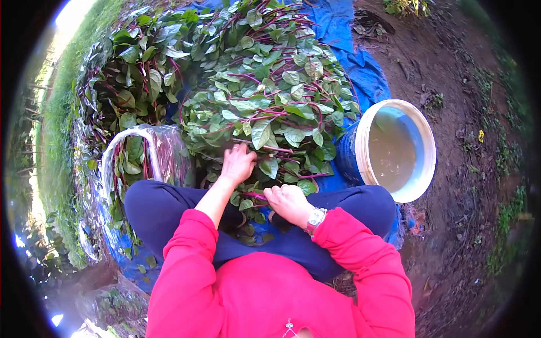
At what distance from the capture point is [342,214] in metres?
0.321

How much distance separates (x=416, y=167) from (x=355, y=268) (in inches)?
17.57

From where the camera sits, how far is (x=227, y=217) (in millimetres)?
634

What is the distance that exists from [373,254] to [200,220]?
0.337 meters

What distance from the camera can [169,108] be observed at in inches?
25.26

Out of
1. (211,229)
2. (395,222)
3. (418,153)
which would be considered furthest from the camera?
(395,222)

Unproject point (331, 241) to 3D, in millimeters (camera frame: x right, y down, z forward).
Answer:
(108, 131, 303)

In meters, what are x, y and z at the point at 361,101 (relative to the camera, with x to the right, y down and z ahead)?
(0.400, -0.331, 0.684)

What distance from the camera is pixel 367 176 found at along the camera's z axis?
40.3 centimetres

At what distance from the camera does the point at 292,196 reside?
379 millimetres

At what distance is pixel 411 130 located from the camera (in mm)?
468

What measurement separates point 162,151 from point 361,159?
1.783ft

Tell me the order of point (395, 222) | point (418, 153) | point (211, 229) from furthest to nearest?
point (395, 222)
point (418, 153)
point (211, 229)

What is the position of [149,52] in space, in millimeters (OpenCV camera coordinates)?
(-401, -386, 338)

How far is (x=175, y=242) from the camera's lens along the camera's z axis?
0.252 m

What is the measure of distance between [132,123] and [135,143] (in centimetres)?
13.4

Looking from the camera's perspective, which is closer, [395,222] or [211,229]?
[211,229]

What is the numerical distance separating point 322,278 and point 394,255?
18.9 cm

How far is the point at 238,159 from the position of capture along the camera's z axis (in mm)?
460

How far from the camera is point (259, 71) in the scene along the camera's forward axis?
53.6 cm

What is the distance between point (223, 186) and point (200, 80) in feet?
1.642
